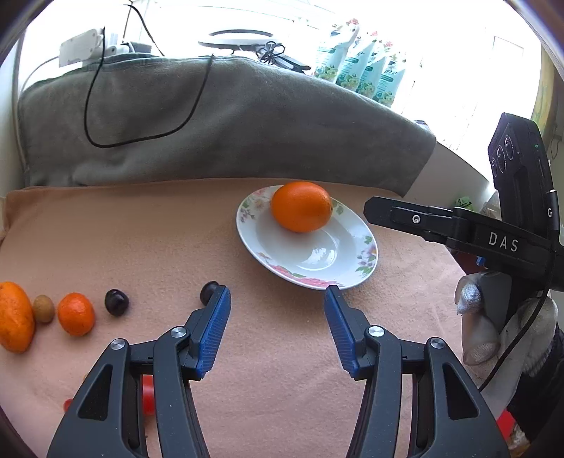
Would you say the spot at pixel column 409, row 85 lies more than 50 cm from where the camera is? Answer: Yes
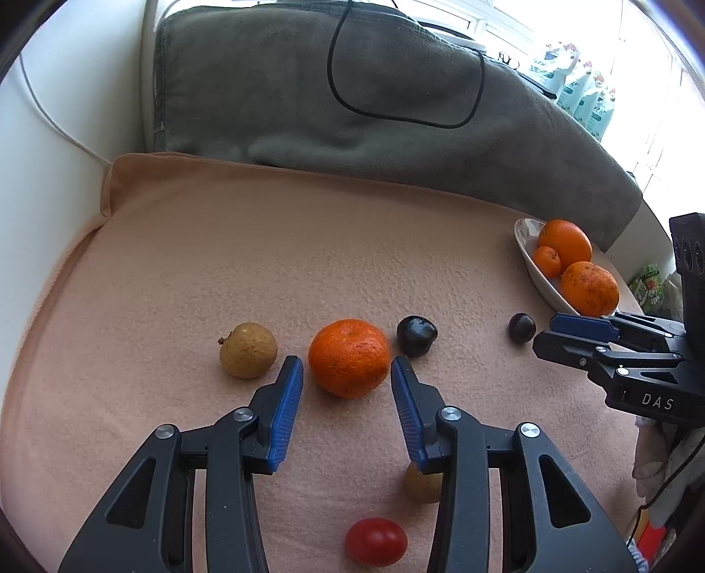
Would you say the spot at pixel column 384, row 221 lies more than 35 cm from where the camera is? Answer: No
